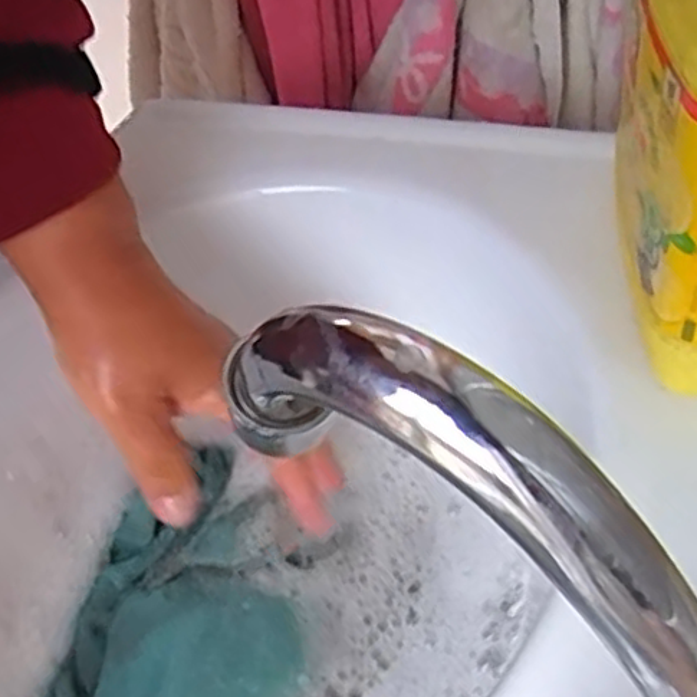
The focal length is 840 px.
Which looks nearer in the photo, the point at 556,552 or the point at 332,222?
the point at 556,552

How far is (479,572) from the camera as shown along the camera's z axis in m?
0.408

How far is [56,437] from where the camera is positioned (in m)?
0.434

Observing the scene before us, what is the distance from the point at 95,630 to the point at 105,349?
5.78 inches

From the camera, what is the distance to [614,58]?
0.470 metres

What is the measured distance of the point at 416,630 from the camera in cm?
40.4

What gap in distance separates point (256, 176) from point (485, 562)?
0.750 ft

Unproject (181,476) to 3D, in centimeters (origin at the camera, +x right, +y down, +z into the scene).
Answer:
(-6.9, 5.3, 37.1)

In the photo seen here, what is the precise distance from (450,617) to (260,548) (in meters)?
0.097

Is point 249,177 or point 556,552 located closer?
point 556,552

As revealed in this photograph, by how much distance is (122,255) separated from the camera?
0.364 meters

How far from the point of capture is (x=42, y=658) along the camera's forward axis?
1.336 ft

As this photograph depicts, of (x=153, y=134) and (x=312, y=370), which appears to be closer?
(x=312, y=370)

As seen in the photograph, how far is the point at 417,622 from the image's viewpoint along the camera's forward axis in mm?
405

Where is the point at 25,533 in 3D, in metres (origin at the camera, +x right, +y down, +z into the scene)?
(-0.150, 0.086, 0.423)

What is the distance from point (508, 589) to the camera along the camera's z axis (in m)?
0.401

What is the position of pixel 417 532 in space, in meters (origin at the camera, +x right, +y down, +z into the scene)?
(0.036, 0.091, 0.428)

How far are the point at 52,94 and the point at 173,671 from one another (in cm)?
24.9

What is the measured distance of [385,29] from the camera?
1.715ft

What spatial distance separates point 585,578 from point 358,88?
0.481 m

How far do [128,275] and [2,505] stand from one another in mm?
140
